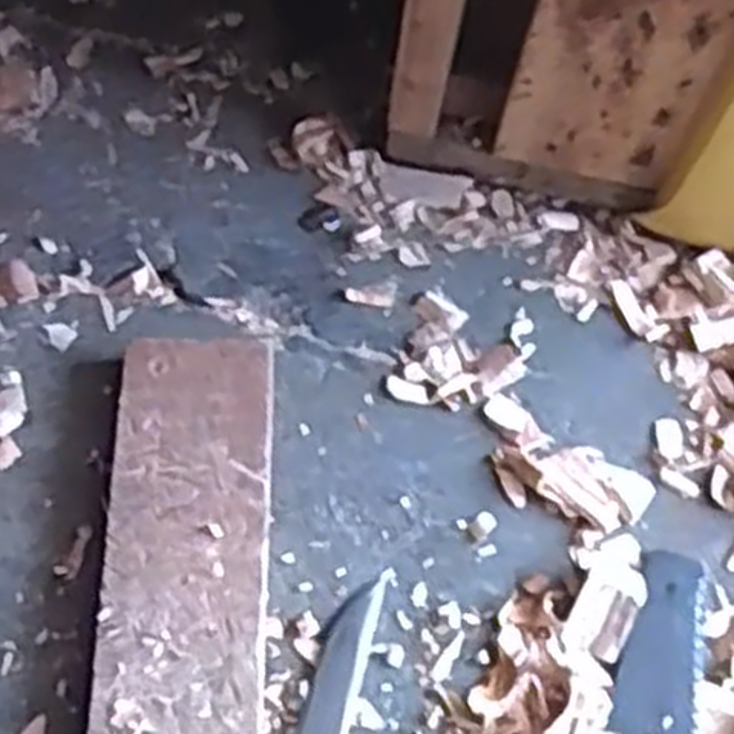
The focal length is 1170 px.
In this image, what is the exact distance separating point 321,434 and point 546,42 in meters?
0.248

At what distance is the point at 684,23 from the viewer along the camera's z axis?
0.603 m

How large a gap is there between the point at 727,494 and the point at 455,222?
0.228 meters

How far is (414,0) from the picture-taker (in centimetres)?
62.7

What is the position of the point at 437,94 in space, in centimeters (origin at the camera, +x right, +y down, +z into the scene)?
(4.1, -16.0, 68.5)

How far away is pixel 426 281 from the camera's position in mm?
713

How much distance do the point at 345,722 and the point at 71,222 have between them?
1.109 ft

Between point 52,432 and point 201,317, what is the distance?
4.27 inches

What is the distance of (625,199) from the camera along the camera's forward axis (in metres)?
0.730

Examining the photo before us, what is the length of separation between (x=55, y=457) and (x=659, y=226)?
0.385 meters

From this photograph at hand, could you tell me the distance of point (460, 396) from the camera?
68.1 centimetres

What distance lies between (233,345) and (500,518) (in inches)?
6.95

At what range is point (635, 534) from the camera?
0.645m

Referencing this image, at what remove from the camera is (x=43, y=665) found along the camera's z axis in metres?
0.596

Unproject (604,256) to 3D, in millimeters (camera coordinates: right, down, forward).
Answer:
(147, -69, 725)

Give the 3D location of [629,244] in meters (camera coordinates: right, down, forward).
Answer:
(0.163, -0.076, 0.729)

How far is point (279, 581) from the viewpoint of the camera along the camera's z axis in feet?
2.046

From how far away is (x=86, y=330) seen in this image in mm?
682

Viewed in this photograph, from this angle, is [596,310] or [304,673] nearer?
[304,673]
